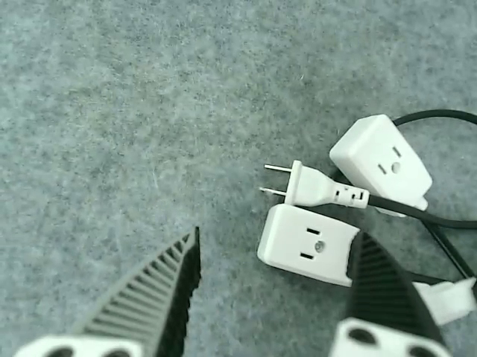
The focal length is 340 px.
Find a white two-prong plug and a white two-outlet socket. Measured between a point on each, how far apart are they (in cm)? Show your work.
White two-prong plug: pixel (310, 189), depth ≈ 16.6 cm
White two-outlet socket: pixel (373, 154), depth ≈ 16.3 cm
Difference in the image plane ≈ 3.4 cm
Depth difference = 16.6 - 16.3 = 0.3 cm
Straight-line distance = sqrt(difference in the image plane^2 + depth difference^2) = sqrt(3.4^2 + 0.3^2) = 3.4 cm
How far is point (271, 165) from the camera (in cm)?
18.3
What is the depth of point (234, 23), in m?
0.198
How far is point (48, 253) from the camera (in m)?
0.163
